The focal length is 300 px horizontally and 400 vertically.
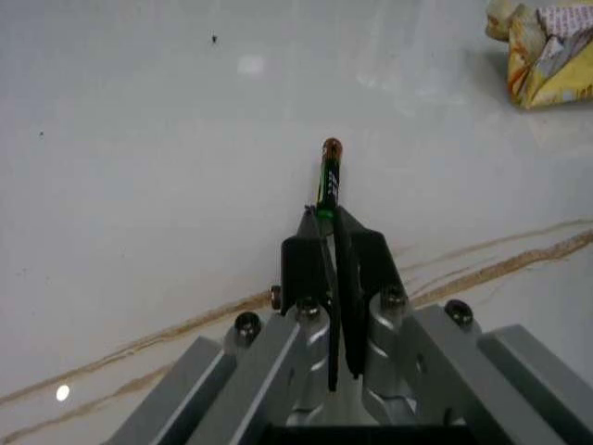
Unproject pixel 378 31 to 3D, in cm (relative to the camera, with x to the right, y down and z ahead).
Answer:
(6.8, -11.7, 24.1)

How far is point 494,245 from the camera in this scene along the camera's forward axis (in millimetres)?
131

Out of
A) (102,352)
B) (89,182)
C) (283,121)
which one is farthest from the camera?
(283,121)

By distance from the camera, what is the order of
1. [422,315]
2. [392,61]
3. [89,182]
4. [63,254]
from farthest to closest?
[392,61], [89,182], [63,254], [422,315]

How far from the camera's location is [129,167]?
152 millimetres

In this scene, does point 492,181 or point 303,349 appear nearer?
point 303,349

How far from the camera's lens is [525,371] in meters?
0.06

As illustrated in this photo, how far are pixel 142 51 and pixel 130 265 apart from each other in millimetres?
150

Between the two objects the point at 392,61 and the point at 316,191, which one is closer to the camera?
the point at 316,191

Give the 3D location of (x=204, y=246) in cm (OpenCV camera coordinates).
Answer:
(-3.8, 0.7, 12.8)

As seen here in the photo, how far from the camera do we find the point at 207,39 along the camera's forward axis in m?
0.23

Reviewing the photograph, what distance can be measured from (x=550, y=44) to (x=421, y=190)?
108mm

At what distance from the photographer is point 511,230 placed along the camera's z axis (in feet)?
0.44

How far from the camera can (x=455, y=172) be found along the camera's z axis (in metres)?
0.15

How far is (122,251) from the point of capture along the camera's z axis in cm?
12.5

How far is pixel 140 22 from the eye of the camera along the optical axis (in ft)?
0.80

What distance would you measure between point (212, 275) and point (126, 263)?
3.6 centimetres

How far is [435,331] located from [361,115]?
127mm

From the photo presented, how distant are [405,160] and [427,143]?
1.9 cm

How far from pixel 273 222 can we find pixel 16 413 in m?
0.10

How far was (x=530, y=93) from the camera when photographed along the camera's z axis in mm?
178

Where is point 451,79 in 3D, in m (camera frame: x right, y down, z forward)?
(0.107, -0.075, 0.204)

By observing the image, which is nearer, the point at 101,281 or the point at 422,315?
the point at 422,315
